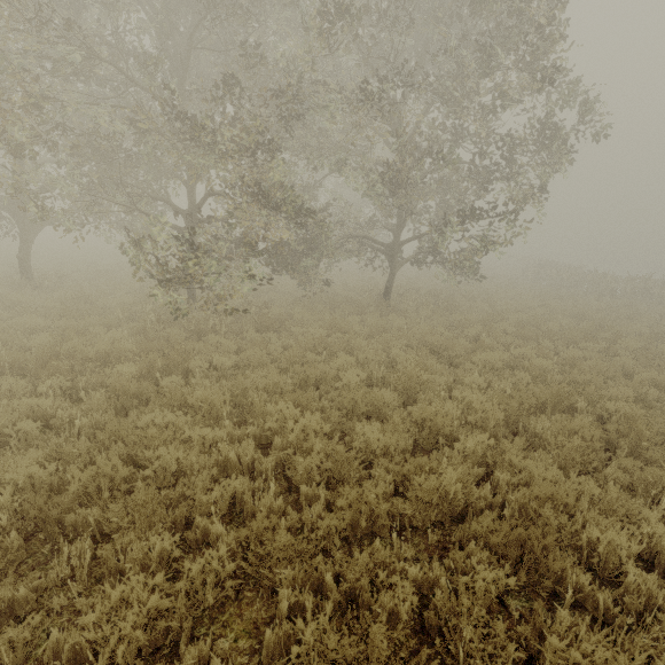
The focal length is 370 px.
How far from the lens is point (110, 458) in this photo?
4.76 metres

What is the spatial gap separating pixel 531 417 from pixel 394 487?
10.2 feet

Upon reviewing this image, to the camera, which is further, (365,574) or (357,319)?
(357,319)

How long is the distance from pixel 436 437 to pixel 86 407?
546 centimetres

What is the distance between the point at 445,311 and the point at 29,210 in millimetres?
13805

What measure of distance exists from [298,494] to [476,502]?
7.15ft

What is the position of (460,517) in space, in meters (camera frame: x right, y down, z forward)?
(1.57, 2.27, 4.42)

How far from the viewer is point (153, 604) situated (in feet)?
8.98

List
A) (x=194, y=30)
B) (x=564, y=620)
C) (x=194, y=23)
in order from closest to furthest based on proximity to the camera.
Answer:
(x=564, y=620), (x=194, y=30), (x=194, y=23)

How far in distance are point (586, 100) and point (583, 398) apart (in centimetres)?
920

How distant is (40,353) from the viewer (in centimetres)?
707

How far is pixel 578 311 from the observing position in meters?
16.1

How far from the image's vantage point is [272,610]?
3.18 meters

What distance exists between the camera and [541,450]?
554 cm

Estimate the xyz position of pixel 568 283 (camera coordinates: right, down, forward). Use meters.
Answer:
(16.89, -3.47, 25.85)

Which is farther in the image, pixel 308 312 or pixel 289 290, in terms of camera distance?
pixel 289 290

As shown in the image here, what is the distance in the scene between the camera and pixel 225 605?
3.24m

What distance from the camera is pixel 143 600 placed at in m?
2.65

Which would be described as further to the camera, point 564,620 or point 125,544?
point 125,544

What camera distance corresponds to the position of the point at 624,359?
969 cm

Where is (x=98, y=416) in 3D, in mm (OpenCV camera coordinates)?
(-3461, 1252, 5509)

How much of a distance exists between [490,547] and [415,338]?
23.4ft

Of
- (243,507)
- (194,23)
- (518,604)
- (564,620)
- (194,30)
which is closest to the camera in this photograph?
(564,620)
